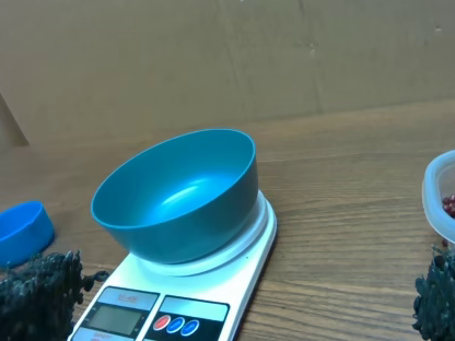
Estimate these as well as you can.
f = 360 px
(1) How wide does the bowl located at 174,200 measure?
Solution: 13.5 cm
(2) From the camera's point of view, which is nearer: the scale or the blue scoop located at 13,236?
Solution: the scale
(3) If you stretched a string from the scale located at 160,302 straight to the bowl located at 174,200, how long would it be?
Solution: 12.8 cm
